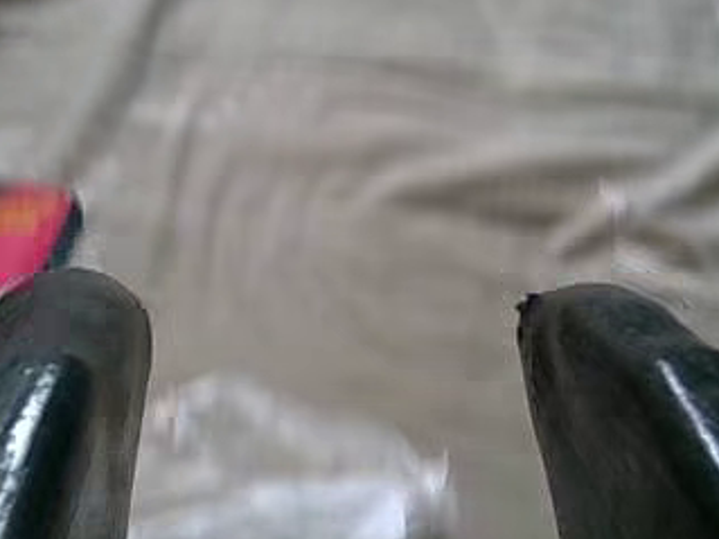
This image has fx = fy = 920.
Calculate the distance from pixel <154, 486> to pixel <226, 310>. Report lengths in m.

~0.090 m

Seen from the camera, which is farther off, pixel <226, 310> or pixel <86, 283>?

pixel <226, 310>

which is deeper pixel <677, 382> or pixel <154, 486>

pixel <154, 486>

